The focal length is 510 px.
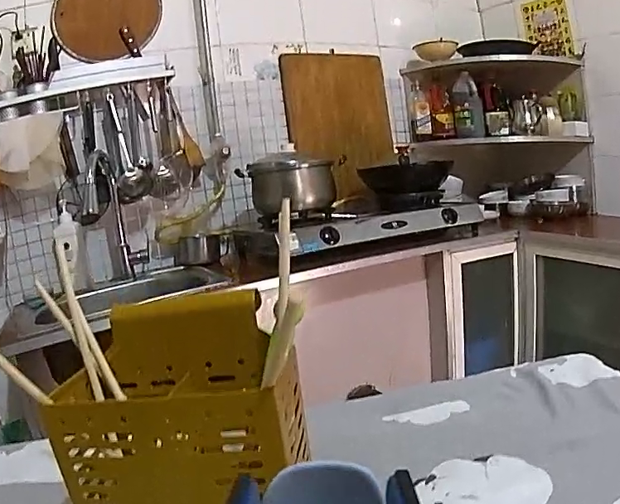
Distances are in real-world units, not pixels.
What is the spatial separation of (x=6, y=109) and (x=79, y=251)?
0.513 meters

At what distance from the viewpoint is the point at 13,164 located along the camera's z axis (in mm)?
1256

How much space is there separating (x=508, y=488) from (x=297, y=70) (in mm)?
1706

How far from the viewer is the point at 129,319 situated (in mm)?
331

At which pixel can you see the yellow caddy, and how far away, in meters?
(169, 472), 0.261 meters

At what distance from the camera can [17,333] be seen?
3.338 ft

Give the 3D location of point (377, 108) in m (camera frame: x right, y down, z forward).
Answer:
(0.259, -0.573, 1.952)

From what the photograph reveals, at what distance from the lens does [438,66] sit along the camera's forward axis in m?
1.907

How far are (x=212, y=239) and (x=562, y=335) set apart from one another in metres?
1.149

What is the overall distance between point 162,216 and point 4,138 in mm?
573

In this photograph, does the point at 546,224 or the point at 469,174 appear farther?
the point at 469,174

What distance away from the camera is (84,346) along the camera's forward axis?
0.329m

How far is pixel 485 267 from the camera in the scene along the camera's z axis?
151.9 centimetres

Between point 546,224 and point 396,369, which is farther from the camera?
point 546,224

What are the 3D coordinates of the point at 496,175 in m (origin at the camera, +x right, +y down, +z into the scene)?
(0.824, -0.368, 2.182)

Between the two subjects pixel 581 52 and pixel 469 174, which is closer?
pixel 581 52

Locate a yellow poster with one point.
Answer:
(546, 24)

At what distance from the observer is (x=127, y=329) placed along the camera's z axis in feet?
1.088

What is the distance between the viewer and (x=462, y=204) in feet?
5.141
